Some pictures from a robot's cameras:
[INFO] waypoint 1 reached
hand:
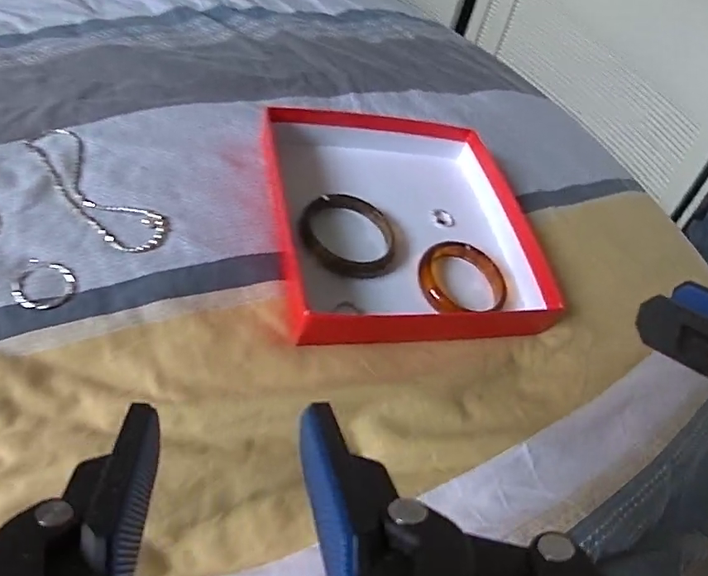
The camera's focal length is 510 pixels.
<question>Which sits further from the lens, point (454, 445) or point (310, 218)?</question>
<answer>point (310, 218)</answer>
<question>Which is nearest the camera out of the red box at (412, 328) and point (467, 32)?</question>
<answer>the red box at (412, 328)</answer>
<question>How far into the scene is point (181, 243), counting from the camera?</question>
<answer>13.1 inches</answer>
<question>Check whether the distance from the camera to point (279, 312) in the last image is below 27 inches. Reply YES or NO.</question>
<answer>YES</answer>
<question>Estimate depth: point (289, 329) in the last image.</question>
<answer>12.5 inches</answer>
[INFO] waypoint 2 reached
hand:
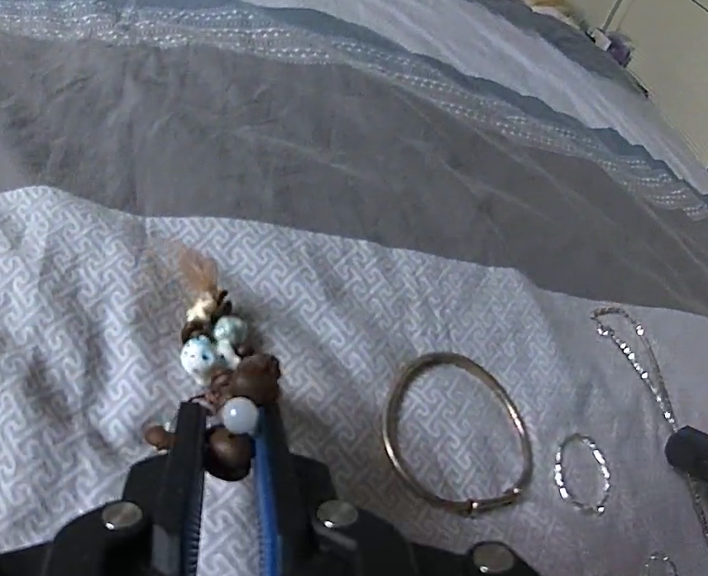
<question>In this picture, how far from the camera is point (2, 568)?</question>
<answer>2.1 inches</answer>
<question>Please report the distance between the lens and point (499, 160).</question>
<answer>13.2 inches</answer>
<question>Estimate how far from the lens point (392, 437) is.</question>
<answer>6.8 inches</answer>
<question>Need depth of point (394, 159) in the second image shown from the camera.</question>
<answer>10.7 inches</answer>
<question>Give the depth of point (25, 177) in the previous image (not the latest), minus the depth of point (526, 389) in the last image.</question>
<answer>4.5 inches</answer>
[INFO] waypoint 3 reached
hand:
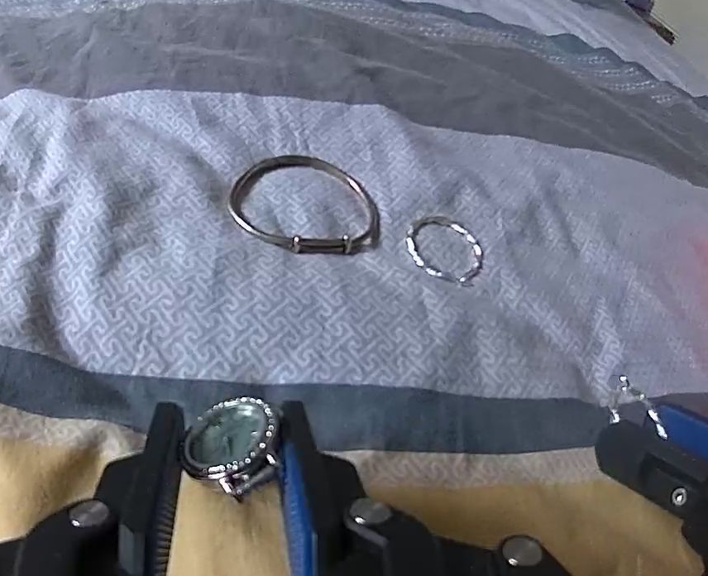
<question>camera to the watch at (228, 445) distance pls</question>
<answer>4.2 inches</answer>
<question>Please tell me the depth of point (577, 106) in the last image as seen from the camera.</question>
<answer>15.2 inches</answer>
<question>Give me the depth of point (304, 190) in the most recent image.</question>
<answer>9.5 inches</answer>
